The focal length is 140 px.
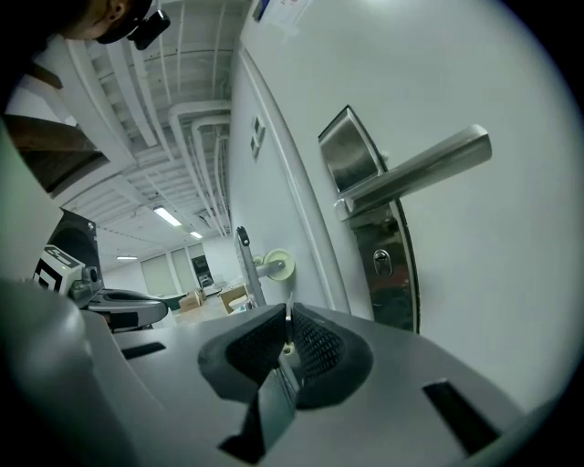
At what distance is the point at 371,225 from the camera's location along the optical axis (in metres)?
0.156

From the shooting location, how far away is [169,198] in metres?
2.134

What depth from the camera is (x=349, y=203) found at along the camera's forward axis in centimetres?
11.4

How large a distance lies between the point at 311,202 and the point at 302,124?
6.34 inches

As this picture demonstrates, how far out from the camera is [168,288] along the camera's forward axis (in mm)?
4369

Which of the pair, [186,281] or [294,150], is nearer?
[294,150]

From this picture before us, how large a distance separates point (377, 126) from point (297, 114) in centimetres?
16.8

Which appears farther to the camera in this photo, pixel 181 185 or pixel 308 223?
pixel 181 185

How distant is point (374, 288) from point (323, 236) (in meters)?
0.157

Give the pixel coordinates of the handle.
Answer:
(414,171)

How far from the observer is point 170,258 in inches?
182.69

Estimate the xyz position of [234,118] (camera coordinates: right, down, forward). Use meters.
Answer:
(-0.416, -0.875, 0.794)

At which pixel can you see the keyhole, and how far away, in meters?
(381, 263), 0.156 meters

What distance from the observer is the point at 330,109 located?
15.7 centimetres

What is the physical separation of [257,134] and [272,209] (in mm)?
328

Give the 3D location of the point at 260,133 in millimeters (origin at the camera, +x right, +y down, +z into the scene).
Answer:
(-122, -408, 467)

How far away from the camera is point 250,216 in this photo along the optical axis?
1.075m

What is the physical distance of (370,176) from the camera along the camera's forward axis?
0.460 ft

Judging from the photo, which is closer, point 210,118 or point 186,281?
point 210,118

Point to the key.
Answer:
(287, 326)
